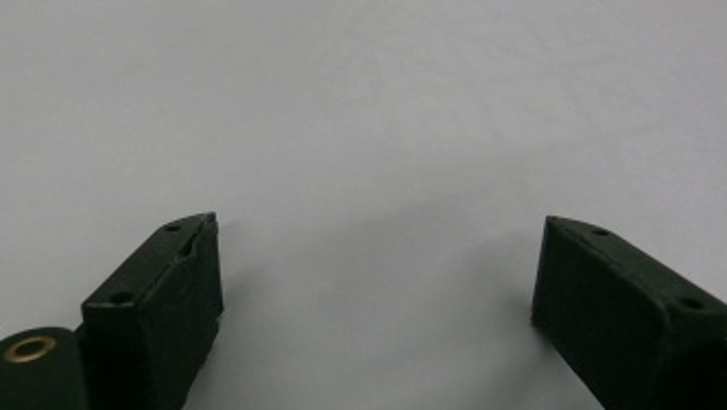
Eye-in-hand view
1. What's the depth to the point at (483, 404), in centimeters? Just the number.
12.7
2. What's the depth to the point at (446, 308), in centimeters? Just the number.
14.2
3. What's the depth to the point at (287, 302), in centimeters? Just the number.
13.6
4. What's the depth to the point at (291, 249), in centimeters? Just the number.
14.5
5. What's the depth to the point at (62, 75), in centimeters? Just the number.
17.0
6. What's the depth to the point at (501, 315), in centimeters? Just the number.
14.2
